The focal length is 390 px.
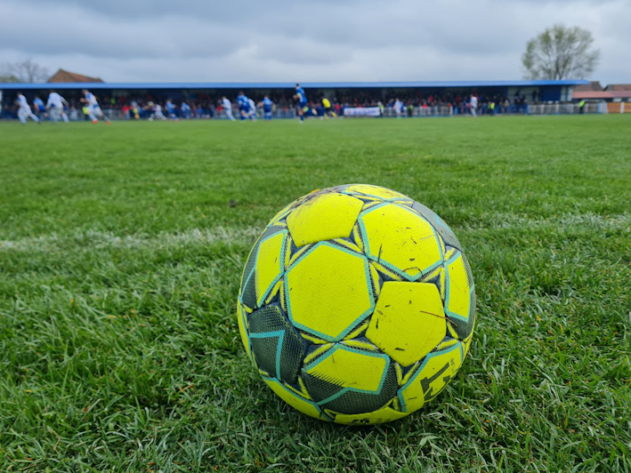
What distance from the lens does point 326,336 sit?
50.2 inches

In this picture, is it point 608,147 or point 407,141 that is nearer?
point 608,147

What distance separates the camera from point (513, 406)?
1496mm

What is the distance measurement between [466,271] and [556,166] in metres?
5.93

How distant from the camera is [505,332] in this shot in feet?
6.25

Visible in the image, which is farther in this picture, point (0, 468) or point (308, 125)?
point (308, 125)

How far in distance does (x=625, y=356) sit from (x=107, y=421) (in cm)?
219

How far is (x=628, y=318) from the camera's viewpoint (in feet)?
6.27

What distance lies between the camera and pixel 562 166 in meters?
6.28

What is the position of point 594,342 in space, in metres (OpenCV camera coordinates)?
(1.31, 0.50, 1.81)

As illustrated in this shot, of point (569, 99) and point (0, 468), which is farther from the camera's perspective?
point (569, 99)

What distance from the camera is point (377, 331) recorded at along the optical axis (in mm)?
1266

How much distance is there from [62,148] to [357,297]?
43.5 feet

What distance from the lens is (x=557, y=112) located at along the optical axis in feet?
144

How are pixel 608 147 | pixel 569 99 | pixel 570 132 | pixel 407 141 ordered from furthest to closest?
pixel 569 99 > pixel 570 132 > pixel 407 141 > pixel 608 147

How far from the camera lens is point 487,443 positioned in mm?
1383

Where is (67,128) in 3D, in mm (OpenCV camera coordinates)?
(-15633, -6799, 25293)

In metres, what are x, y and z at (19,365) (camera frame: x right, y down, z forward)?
(-1.43, 0.63, 1.92)

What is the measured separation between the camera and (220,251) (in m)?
3.07

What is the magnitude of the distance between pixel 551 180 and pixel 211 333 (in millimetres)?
5042

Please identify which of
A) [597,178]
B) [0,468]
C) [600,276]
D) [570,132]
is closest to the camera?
[0,468]

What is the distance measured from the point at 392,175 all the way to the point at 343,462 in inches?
195

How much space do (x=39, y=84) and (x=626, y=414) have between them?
56767 millimetres
